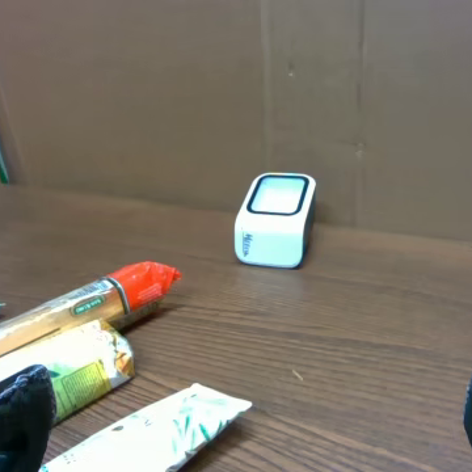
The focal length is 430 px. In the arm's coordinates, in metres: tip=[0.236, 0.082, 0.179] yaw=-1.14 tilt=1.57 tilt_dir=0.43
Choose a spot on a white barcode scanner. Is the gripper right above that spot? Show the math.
White barcode scanner: at (274, 222)
Going straight down, the gripper lands: below the image
Gap right in the image ≈ 0.014 m
Gap up in the image ≈ 0.413 m
Image right, in the arm's axes = (cos(yaw), sin(yaw)) = (cos(-1.14), sin(-1.14)) = (0.418, -0.909)
Image up, in the arm's axes = (-sin(yaw), cos(yaw)) = (0.909, 0.418)
Move = gap right · image right + gap up · image up = 0.014 · (0.418, -0.909) + 0.413 · (0.909, 0.418) = (0.381, 0.160) m
Goal = tip + move = (0.236, 0.082) + (0.381, 0.160) = (0.617, 0.242) m
Length of the move = √(0.381² + 0.160²) = 0.413 m
Lined up (within 0.02 m)? 0.413 ≥ 0.02, so no
